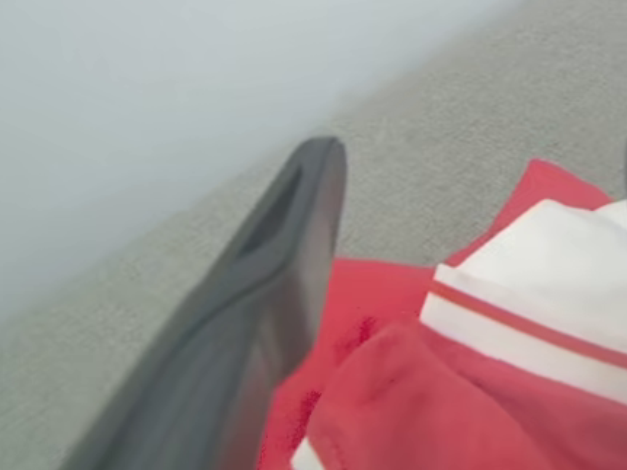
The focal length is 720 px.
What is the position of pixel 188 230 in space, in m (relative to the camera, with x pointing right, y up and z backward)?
(-0.058, 0.004, -0.378)

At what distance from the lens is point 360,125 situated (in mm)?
408

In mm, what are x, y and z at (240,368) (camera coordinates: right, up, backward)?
(-7, -13, -79)

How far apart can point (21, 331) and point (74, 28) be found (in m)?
0.20

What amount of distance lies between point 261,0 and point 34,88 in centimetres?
15.1

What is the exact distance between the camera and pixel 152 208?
22.23 inches

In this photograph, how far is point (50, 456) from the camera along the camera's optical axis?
296 mm

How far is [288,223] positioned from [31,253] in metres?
0.49

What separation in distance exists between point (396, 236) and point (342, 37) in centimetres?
28.5

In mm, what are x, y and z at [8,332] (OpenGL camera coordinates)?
(-128, -39, -362)

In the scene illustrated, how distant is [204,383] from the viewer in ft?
0.25

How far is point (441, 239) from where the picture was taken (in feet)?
1.01

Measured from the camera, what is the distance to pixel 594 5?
0.44 metres

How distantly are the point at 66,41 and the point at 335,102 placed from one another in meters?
0.20

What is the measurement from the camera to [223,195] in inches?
15.63

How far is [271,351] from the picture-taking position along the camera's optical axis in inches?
3.43

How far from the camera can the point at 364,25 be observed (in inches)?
22.12
